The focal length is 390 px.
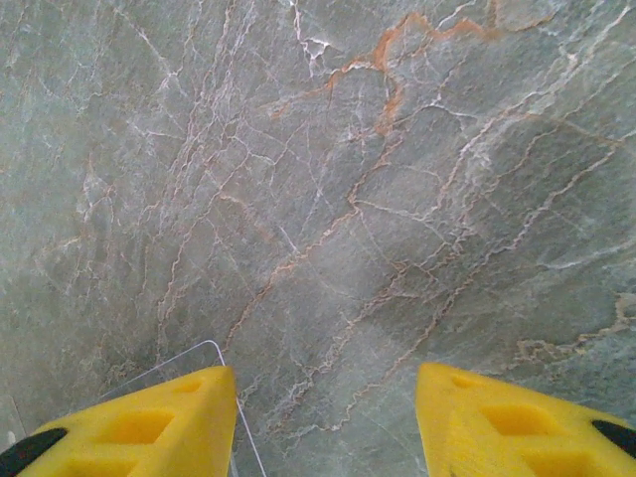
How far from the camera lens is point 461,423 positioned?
65mm

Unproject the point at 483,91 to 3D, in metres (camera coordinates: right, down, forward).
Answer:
(0.038, -0.034, 0.091)

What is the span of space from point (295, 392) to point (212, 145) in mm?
90

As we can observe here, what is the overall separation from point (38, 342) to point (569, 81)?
0.272 meters

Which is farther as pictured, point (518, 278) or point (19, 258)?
point (19, 258)

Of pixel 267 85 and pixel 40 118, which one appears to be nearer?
pixel 267 85

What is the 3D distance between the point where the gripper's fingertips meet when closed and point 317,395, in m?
0.040

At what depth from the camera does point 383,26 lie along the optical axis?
10.0 cm

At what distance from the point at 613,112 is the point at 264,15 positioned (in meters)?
0.095

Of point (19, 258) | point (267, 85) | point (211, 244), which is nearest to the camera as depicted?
point (267, 85)

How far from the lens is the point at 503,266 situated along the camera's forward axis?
95 mm

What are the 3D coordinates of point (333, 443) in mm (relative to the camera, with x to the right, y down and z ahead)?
(4, 70, 129)

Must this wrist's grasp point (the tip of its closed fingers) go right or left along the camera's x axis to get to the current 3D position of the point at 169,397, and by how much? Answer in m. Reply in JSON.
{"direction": "left", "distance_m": 0.030}

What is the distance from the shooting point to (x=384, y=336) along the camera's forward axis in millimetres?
114

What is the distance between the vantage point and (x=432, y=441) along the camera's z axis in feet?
0.265

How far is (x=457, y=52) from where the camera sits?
92mm

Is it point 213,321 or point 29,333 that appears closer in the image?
point 213,321

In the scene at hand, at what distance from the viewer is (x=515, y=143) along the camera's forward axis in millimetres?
90

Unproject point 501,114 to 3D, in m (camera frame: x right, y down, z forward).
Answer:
(0.042, -0.028, 0.090)

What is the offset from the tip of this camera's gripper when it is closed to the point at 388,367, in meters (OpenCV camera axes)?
(0.019, 0.004, 0.021)

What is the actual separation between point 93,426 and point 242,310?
75 mm

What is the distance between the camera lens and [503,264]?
95 millimetres

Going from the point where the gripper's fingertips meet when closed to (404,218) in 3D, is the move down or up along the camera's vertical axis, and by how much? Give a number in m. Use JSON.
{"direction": "up", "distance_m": 0.040}

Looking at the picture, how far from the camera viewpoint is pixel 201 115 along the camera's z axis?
0.441ft

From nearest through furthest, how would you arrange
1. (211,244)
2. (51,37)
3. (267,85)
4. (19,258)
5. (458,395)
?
(458,395) → (267,85) → (211,244) → (51,37) → (19,258)

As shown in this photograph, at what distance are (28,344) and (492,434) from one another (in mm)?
260

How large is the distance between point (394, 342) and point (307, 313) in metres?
0.029
